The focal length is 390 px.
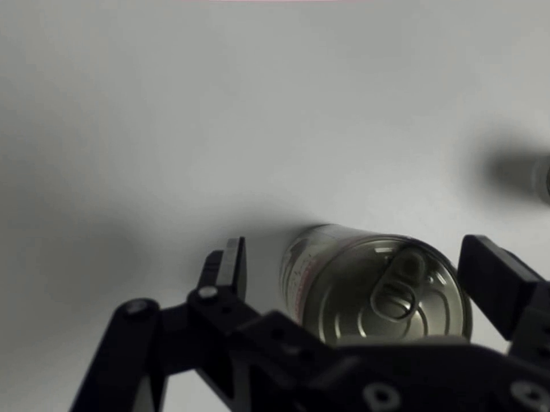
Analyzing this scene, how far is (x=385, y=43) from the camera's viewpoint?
274 mm

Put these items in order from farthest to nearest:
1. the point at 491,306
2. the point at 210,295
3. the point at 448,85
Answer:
the point at 448,85 → the point at 491,306 → the point at 210,295

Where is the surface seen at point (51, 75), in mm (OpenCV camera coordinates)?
(-146, -86, 257)

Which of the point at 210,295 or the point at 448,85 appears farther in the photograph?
the point at 448,85

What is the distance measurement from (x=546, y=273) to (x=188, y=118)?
10.94 inches

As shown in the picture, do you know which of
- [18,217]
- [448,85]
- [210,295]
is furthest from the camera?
[448,85]

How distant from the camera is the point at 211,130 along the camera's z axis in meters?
0.264

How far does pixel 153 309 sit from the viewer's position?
0.352 ft

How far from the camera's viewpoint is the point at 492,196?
281 millimetres

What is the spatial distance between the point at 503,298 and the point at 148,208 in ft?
0.686

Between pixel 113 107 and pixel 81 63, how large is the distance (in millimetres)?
35

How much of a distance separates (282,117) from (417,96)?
97 millimetres

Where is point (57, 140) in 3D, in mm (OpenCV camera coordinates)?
(-142, -43, 257)

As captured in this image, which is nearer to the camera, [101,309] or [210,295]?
[210,295]

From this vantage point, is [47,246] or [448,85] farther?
[448,85]

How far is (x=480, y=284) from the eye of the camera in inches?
5.74

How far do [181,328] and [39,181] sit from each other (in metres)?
0.200

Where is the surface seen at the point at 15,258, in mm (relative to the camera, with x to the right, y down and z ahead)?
(-168, 34, 255)

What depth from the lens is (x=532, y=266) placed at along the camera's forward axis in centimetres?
28.4

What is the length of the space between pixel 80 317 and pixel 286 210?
153mm

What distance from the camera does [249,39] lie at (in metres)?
0.266

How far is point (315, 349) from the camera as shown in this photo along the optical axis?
0.084 meters

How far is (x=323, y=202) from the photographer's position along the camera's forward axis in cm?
27.1
